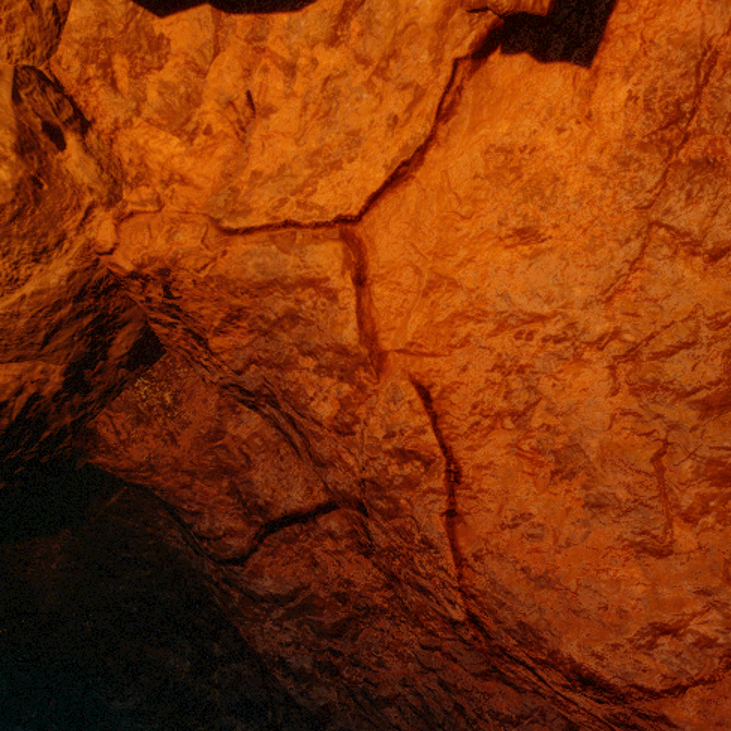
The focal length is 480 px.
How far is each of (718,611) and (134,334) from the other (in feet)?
8.77

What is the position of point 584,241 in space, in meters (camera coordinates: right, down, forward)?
(0.72, -0.40, 1.56)

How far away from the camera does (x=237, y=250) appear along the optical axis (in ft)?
6.77

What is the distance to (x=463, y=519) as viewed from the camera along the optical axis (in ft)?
6.17

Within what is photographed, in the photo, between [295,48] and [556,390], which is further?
[295,48]

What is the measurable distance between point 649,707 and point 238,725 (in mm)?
3031

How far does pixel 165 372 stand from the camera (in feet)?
8.88

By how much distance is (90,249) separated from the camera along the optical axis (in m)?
2.06

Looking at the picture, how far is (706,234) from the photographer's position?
141 cm

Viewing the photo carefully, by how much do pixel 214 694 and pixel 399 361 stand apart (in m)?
3.13

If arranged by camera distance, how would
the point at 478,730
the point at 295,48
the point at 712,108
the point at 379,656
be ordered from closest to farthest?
1. the point at 712,108
2. the point at 295,48
3. the point at 478,730
4. the point at 379,656

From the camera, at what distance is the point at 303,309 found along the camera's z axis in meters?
2.07

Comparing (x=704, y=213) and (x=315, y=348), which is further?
(x=315, y=348)

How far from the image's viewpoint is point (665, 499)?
4.99 ft

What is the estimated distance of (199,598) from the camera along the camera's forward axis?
3.29m

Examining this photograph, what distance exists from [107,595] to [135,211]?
289cm

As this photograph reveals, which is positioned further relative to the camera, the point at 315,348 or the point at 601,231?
the point at 315,348

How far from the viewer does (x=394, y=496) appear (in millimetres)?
2057

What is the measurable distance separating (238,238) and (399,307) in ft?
2.48

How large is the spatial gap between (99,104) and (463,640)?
107 inches

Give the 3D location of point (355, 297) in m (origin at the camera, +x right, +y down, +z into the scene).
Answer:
(-0.03, -0.27, 1.91)

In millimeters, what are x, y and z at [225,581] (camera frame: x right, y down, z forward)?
(-856, 1340, 2946)

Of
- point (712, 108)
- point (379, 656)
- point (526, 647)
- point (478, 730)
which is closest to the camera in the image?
point (712, 108)
